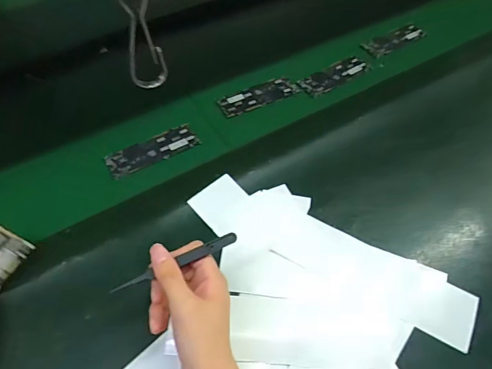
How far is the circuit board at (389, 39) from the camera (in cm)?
64.7
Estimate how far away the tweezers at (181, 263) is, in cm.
32.2
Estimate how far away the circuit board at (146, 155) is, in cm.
50.7
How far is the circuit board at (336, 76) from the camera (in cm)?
59.7
